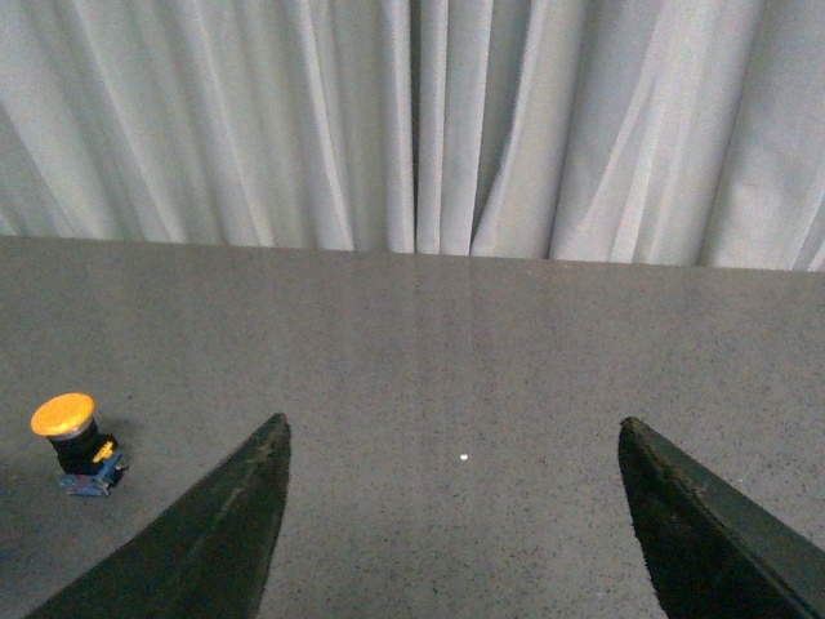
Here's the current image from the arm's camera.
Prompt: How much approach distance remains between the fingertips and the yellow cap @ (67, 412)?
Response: 18.7 centimeters

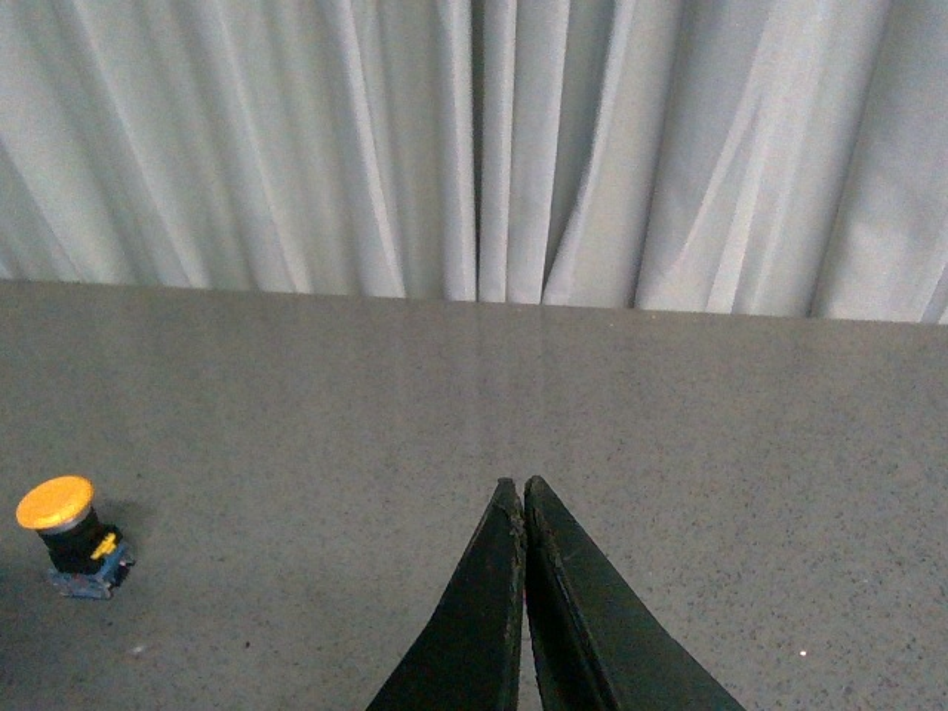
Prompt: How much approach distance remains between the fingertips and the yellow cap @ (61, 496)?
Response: 17.0 centimeters

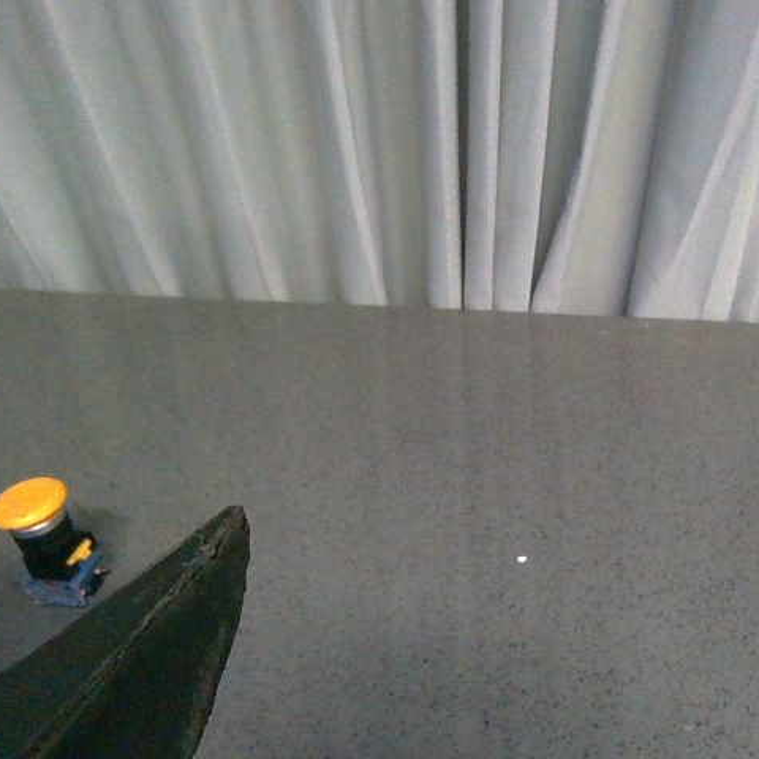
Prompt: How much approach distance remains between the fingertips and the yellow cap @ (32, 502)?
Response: 19.0 centimeters

